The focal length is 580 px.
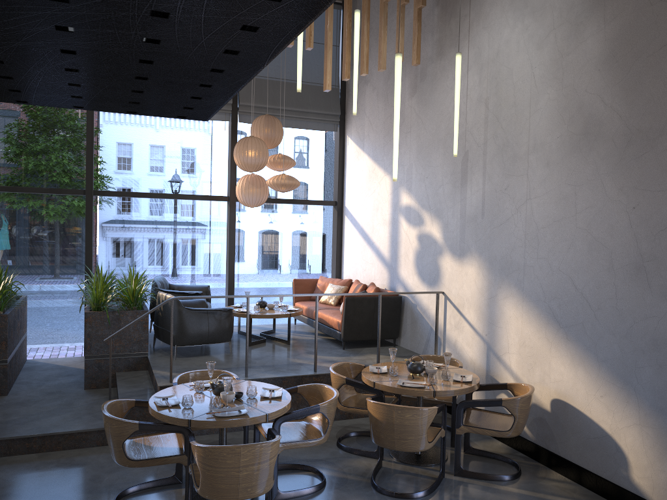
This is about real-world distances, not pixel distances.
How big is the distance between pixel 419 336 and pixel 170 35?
7.00 metres

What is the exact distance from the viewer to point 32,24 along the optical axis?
1.95 ft

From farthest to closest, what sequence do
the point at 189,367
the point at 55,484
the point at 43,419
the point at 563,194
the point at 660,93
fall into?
the point at 189,367
the point at 43,419
the point at 563,194
the point at 55,484
the point at 660,93

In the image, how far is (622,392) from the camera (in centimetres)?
451

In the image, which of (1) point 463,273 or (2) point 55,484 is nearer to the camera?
(2) point 55,484

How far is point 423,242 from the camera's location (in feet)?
24.0

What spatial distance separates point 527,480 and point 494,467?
325mm

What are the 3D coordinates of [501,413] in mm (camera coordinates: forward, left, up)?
(5357, -1561, -1513)

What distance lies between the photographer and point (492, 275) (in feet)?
19.7

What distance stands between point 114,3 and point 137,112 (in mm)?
543

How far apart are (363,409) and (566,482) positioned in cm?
183

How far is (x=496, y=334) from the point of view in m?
5.94

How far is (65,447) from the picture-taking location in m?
5.32

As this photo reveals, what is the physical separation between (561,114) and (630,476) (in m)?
3.04

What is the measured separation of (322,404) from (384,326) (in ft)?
10.5

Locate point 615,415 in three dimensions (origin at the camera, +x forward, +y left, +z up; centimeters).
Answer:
(457, -223, -131)

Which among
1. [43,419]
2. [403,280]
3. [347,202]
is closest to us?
[43,419]

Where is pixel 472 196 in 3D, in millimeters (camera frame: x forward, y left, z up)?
(6347, -1528, 590)

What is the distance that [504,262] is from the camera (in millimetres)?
5835

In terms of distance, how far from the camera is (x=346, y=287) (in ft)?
29.0

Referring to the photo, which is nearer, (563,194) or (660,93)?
(660,93)

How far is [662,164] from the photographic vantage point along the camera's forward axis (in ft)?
13.8

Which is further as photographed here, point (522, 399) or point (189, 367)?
point (189, 367)
